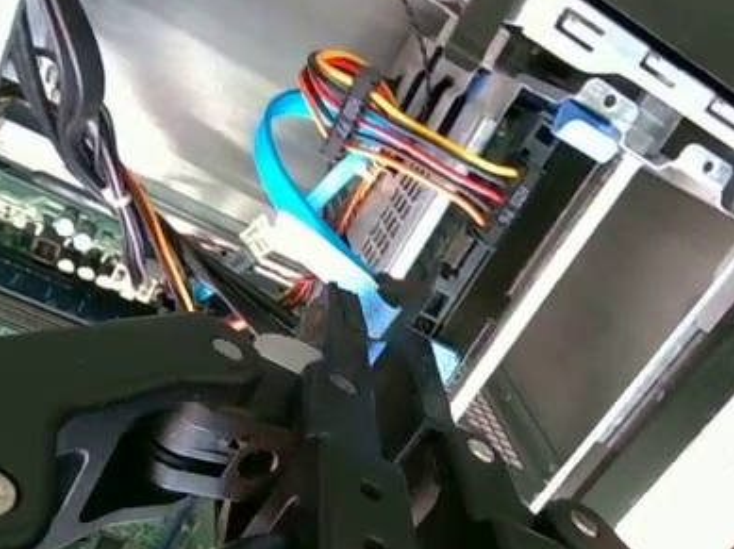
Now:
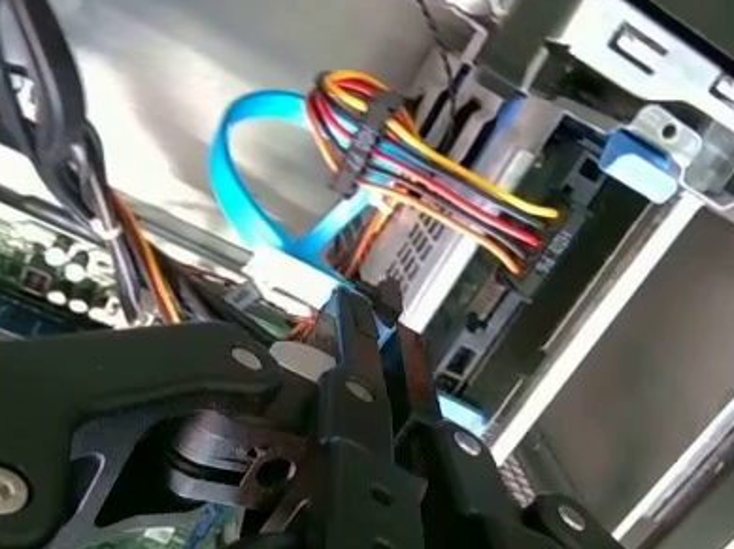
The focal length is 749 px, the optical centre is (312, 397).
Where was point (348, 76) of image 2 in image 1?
[336, 55]
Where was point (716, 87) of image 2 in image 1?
[645, 62]
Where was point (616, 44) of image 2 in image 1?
[561, 26]
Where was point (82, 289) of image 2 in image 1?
[89, 258]
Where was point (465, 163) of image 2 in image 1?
[440, 131]
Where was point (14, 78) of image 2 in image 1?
[39, 59]
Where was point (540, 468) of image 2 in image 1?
[510, 412]
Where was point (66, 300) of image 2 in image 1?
[75, 268]
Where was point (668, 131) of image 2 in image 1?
[609, 100]
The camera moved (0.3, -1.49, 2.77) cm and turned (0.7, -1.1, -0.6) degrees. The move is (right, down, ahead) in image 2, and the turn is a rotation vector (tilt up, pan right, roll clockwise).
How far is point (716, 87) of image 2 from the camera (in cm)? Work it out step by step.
In image 1: (645, 62)
Lens distortion: small
Corrected for the turn = (645, 62) rotated by (-0.7, 1.1, 0.6) degrees = (664, 74)
Parallax in x = 664 - 716 = -52 px
Pixels from centre = 664 - 312 = 352 px
Depth = (focal length * move right - pixels from centre * move ahead) / parallax = (749 * 0.3 - 352 * 2.77) / (-52) = (224.7 - 975.04) / (-52) = -750.34 / (-52) = 14.4 cm
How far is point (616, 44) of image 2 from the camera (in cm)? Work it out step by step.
In image 1: (561, 26)
Lens distortion: small
Corrected for the turn = (561, 26) rotated by (-0.7, 1.1, 0.6) degrees = (579, 38)
Parallax in x = 579 - 616 = -37 px
Pixels from centre = 579 - 312 = 267 px
Depth = (focal length * move right - pixels from centre * move ahead) / parallax = (749 * 0.3 - 267 * 2.77) / (-37) = (224.7 - 739.59) / (-37) = -514.89 / (-37) = 13.9 cm
